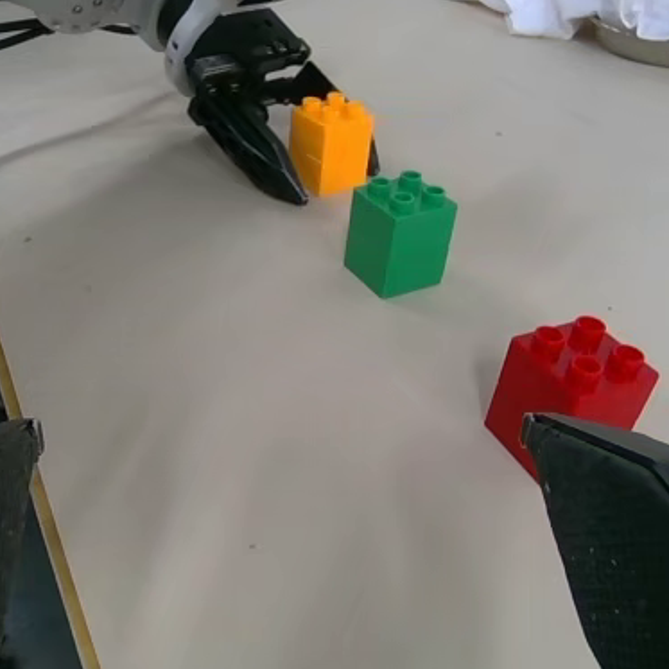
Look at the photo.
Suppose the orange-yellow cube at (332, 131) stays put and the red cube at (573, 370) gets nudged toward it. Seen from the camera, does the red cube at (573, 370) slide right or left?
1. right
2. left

2.

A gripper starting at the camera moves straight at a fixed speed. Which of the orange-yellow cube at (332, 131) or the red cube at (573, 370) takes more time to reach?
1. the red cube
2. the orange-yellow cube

2.

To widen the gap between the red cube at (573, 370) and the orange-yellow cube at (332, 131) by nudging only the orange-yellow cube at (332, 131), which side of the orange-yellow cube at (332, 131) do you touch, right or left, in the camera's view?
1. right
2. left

1.

